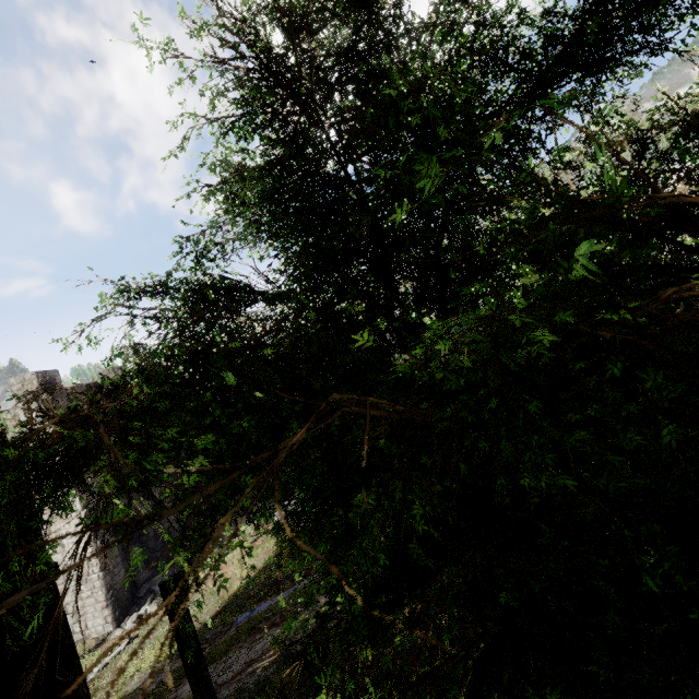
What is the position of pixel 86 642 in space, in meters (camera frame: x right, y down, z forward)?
(-11.73, 13.10, 15.61)

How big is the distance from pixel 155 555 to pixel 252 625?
34.6ft

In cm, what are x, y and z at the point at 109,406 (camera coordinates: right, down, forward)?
(-168, 40, 245)

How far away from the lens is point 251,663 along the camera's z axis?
1128 centimetres

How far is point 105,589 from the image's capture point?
16.0 meters

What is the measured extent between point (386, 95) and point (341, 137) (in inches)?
29.2

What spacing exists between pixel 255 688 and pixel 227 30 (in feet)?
48.4

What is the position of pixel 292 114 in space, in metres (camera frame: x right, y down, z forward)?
(-0.49, -2.00, 2.97)

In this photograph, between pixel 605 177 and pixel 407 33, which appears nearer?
pixel 605 177

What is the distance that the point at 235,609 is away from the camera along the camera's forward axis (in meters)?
14.3

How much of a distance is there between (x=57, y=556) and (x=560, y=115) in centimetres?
2334

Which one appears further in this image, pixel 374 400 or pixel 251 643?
pixel 251 643

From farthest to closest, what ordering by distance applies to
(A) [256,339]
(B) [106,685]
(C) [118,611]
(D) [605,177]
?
1. (C) [118,611]
2. (B) [106,685]
3. (A) [256,339]
4. (D) [605,177]

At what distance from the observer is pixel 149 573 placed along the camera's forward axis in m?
19.5

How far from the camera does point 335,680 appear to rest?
2256 millimetres

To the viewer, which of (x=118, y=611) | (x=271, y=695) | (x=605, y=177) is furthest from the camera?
(x=118, y=611)

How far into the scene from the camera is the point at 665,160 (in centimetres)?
618

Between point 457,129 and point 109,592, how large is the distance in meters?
22.0

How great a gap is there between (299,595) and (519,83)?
1643 centimetres

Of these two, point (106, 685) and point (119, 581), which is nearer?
point (106, 685)

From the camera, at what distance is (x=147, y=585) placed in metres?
17.8

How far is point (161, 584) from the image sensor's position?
270 inches

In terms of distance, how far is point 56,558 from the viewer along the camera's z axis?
16312 mm
